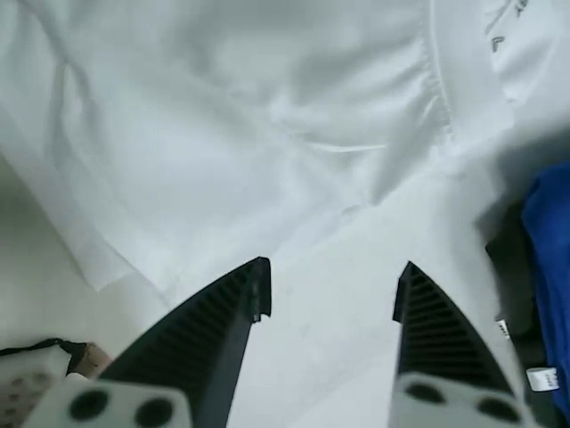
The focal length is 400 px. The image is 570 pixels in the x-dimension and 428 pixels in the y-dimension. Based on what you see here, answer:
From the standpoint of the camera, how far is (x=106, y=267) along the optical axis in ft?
0.61

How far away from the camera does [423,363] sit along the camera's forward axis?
8.5 cm

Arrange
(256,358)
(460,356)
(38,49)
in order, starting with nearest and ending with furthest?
(460,356) < (38,49) < (256,358)

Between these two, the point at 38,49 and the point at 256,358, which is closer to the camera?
the point at 38,49

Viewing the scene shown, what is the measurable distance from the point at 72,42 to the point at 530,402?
0.29 meters

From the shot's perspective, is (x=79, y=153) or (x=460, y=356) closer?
(x=460, y=356)

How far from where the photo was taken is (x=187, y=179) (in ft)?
0.58

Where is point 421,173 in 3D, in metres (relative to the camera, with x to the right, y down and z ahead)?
(0.066, -0.016, 0.188)

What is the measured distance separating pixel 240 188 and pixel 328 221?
0.04m

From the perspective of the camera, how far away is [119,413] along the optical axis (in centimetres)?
7.0

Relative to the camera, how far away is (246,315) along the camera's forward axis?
0.12 metres

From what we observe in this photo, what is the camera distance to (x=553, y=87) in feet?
0.60

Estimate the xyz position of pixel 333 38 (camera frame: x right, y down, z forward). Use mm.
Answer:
(22, -70, 167)

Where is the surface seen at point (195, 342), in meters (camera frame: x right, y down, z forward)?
(-0.019, 0.031, 0.093)

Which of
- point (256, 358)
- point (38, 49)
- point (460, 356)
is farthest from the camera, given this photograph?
point (256, 358)

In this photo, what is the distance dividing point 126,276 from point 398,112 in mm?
144

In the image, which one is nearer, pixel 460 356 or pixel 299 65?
pixel 460 356

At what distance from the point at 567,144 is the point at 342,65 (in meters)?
0.12

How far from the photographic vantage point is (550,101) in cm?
18.3

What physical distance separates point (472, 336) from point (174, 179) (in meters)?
0.13

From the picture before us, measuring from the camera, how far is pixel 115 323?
0.636ft

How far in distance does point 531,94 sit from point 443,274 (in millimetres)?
92

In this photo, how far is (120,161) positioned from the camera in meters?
0.17
